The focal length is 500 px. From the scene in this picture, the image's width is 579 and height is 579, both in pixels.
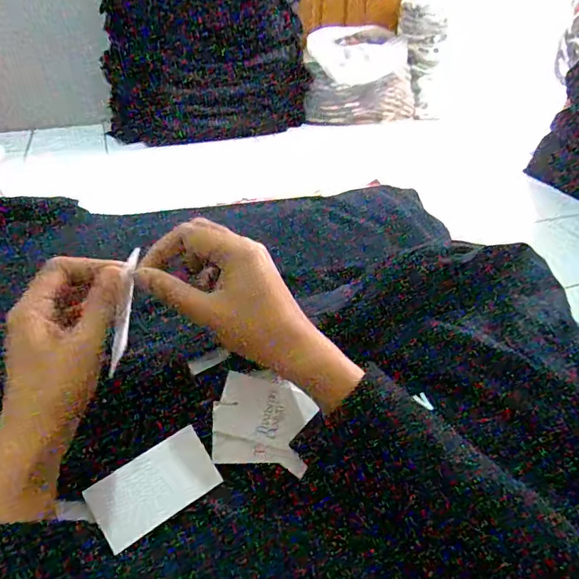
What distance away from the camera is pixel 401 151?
5.207 ft

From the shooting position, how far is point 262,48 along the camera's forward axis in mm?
1676

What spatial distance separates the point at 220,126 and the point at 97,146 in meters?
0.43

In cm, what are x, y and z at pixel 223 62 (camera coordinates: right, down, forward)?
(-22.6, -77.9, 170.1)

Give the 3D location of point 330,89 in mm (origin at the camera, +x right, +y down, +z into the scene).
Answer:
(138, -673, 1670)

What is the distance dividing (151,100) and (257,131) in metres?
0.38

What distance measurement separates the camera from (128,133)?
5.689 feet

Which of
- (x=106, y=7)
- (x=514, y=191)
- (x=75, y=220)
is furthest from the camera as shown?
(x=106, y=7)

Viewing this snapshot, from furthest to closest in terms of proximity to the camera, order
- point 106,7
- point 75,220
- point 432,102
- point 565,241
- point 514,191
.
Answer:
point 432,102
point 106,7
point 514,191
point 565,241
point 75,220

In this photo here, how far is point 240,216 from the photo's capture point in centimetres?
57.8

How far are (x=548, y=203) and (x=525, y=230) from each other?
8.5 centimetres

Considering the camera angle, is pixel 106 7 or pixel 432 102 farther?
pixel 432 102

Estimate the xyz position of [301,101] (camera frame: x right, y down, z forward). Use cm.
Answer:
(4.2, -65.9, 174.0)

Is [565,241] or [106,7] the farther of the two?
[106,7]

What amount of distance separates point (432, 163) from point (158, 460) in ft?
4.73

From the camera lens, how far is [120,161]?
5.380ft

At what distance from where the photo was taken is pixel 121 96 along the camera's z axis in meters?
1.69

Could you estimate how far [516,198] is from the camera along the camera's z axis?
1308 millimetres

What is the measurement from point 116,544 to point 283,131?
62.81 inches

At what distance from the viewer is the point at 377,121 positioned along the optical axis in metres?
1.78

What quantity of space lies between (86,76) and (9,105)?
0.906 ft

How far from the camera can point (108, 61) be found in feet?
5.36

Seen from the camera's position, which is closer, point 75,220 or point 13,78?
point 75,220
